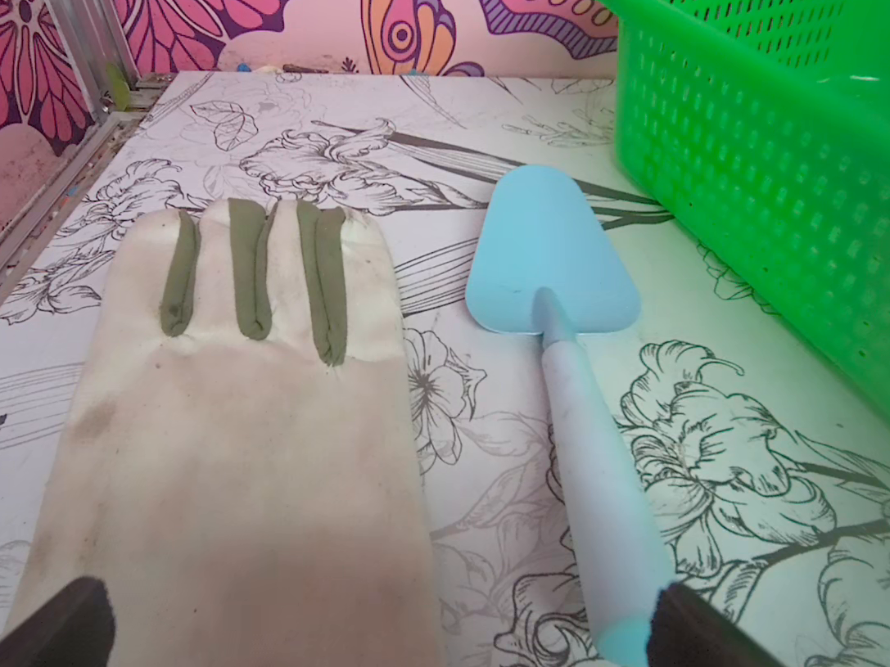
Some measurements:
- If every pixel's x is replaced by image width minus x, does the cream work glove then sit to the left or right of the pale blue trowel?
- right
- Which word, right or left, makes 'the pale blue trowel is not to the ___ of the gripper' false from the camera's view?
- right
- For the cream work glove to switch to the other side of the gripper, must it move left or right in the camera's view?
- right
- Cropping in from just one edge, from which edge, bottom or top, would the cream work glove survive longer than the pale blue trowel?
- top
